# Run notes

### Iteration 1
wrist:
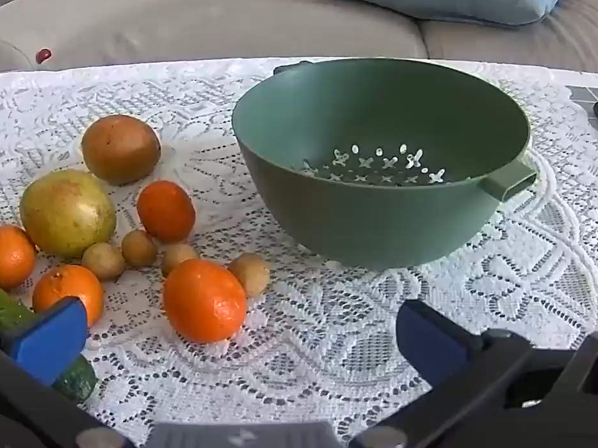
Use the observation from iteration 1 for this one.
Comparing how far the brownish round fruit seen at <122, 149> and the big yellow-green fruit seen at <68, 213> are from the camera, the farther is the brownish round fruit.

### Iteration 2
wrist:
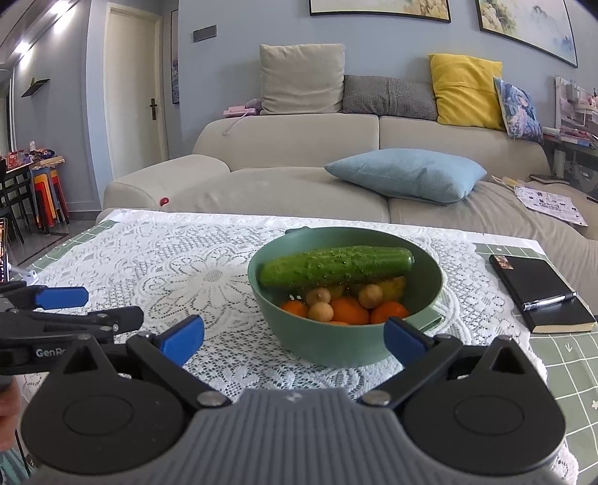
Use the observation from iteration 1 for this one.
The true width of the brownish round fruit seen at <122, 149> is 6.5 cm.
